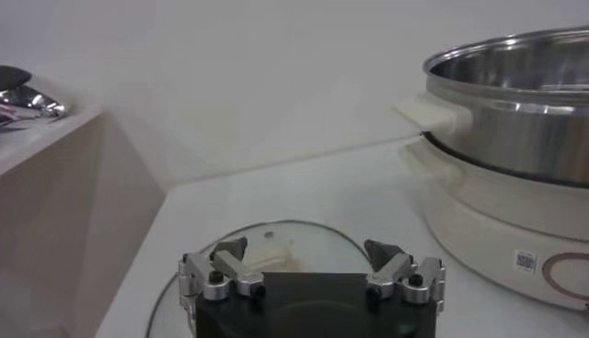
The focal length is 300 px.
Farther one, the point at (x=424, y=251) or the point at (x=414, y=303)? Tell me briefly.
My answer is the point at (x=424, y=251).
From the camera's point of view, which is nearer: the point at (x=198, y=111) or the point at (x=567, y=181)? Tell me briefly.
The closer one is the point at (x=567, y=181).
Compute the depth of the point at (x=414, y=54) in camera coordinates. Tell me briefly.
That's 597 millimeters.
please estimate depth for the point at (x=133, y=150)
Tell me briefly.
I'd estimate 643 millimeters.
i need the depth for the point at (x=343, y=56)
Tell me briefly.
That's 588 millimeters.
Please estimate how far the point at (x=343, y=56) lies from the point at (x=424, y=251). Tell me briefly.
388 millimeters
